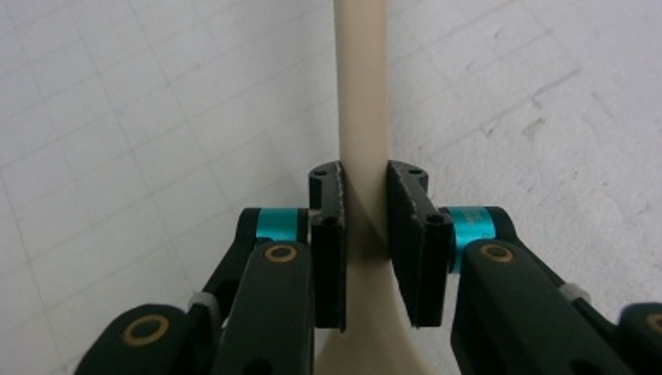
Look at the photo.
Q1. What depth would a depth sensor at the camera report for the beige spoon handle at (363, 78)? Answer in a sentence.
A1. The camera sees the beige spoon handle at (363, 78) at a depth of 9.8 cm.

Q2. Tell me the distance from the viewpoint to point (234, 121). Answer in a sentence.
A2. Point (234, 121) has a depth from the camera of 14.0 cm.

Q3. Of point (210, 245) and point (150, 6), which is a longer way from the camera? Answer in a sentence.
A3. As for point (210, 245) and point (150, 6), the farther away is point (150, 6).

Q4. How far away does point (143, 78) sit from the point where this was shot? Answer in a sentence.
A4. The z-distance from the camera to point (143, 78) is 14.7 cm.

